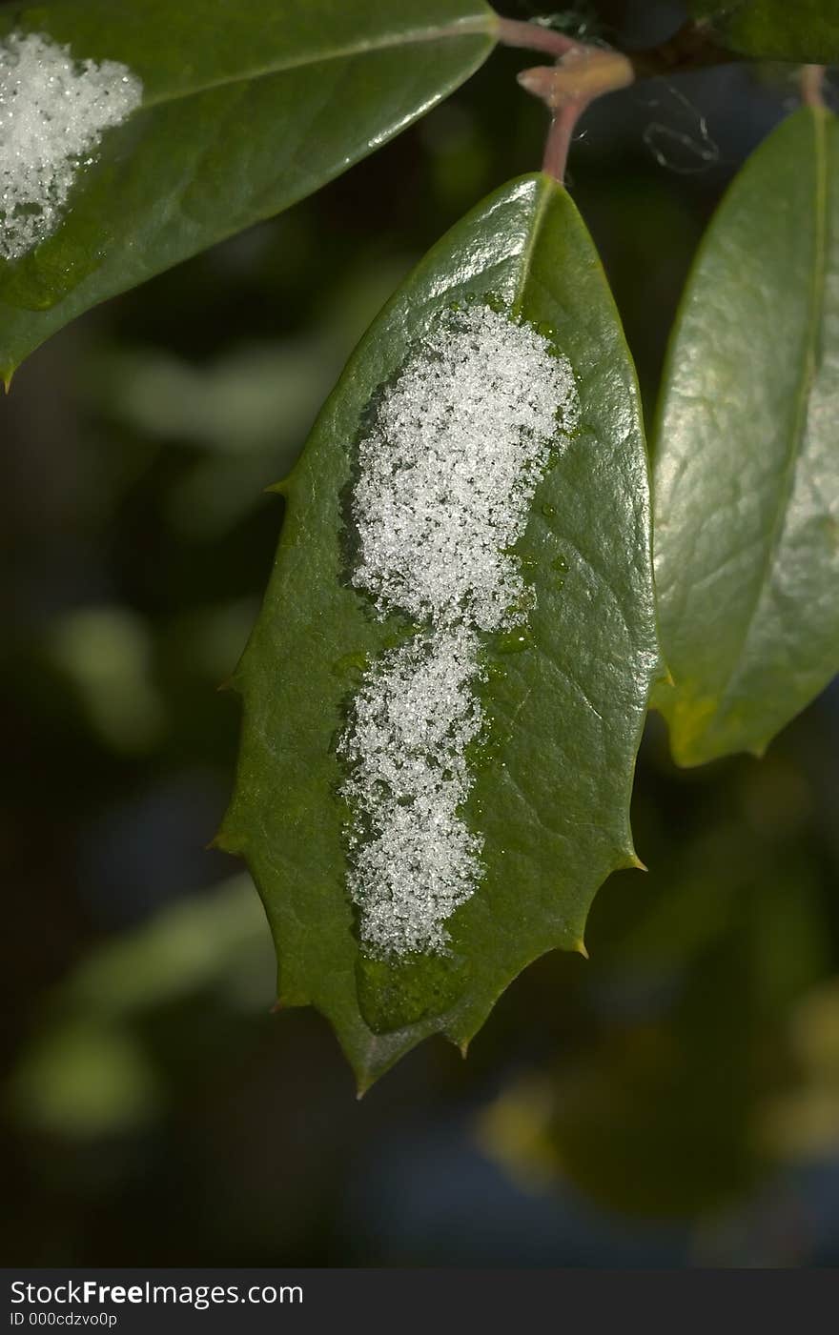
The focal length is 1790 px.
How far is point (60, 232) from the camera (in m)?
0.12
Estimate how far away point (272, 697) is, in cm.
11.9
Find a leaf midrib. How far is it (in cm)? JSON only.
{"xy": [798, 402], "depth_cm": 13.6}
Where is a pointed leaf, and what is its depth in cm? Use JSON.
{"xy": [521, 691], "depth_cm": 11.8}
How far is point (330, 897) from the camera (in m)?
0.12
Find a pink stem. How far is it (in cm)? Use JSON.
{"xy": [533, 37], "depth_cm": 12.9}
